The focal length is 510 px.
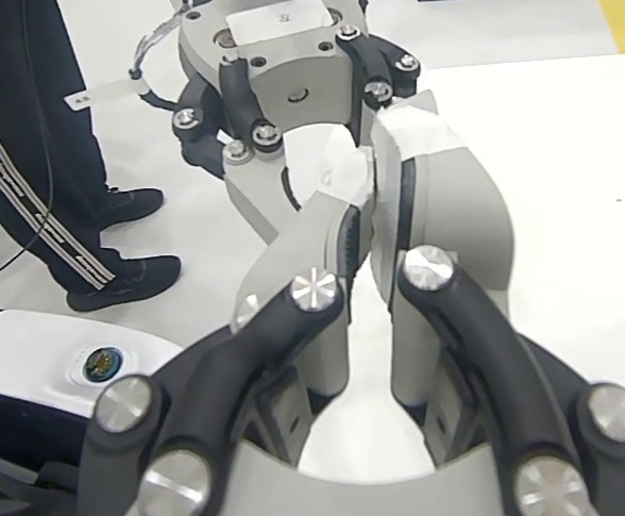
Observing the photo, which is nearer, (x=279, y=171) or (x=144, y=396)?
(x=144, y=396)

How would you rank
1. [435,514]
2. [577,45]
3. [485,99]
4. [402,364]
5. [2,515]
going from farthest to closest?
[577,45] > [2,515] > [485,99] > [402,364] > [435,514]

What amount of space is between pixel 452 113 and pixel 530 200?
13.6 cm

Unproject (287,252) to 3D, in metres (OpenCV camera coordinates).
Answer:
(-0.004, -0.001, 0.097)

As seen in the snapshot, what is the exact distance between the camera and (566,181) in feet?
1.22

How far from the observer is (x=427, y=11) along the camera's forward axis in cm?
212.8

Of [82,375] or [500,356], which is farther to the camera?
[82,375]

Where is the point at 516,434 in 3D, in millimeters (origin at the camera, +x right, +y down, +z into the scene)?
(26, 22, 67)

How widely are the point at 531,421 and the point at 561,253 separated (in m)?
0.30

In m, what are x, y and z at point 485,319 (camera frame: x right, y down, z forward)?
(0.026, 0.009, 0.078)

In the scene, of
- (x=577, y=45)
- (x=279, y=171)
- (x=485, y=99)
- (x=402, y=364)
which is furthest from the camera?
(x=577, y=45)

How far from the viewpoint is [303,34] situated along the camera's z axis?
0.590 ft

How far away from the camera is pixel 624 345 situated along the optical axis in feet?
0.93

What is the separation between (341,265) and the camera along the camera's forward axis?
9.5cm

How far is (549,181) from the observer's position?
1.236 feet

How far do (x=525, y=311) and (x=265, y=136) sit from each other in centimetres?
22.1

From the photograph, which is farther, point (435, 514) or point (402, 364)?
point (402, 364)

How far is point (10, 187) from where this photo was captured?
1.03 metres

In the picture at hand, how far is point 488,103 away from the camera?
457 millimetres

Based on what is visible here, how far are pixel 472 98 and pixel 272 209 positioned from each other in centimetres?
38.0

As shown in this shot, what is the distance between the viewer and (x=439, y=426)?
9.7cm

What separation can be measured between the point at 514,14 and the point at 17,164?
1.96 metres

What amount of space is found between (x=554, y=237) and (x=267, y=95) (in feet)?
0.82
